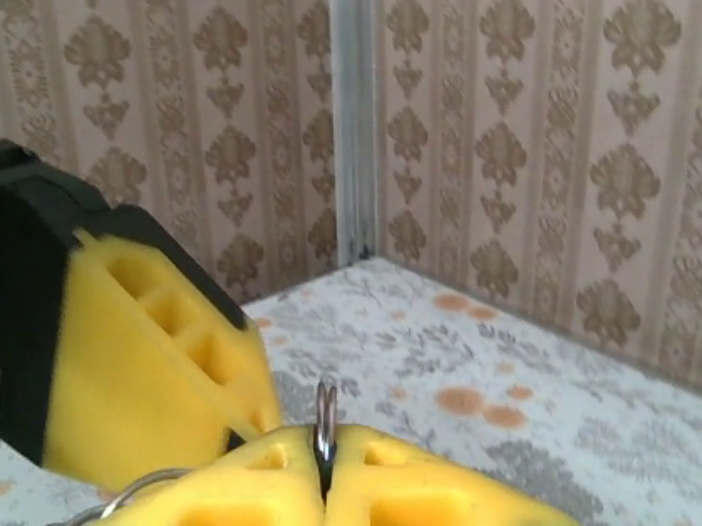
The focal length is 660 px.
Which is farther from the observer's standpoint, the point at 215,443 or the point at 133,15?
the point at 133,15

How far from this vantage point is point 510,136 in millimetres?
702

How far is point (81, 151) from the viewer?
65.4 centimetres

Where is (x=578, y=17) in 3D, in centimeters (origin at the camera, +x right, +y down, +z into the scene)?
(21.3, -22.9, 60.4)

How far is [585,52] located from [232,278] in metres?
0.482

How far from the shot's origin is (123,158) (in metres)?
0.685

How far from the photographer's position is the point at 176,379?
0.123m

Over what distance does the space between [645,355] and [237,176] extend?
1.589 ft

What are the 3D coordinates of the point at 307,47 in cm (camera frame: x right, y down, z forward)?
(-5.5, -26.8, 79.4)

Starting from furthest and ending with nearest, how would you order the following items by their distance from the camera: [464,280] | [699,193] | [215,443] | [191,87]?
1. [464,280]
2. [191,87]
3. [699,193]
4. [215,443]

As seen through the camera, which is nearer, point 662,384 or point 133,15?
point 662,384

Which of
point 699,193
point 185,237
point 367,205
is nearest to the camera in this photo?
point 699,193

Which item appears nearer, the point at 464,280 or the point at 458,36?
the point at 458,36

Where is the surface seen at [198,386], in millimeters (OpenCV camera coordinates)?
(-28, 23, 122)

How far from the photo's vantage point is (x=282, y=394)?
592 mm

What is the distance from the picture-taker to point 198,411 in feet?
0.403

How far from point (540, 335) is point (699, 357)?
0.460ft

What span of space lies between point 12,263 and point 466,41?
65.6 cm

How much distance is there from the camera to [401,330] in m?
0.692

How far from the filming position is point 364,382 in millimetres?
607

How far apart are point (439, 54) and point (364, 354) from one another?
13.89 inches

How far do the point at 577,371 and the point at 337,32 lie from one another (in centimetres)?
48.5

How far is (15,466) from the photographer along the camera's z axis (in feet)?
1.672
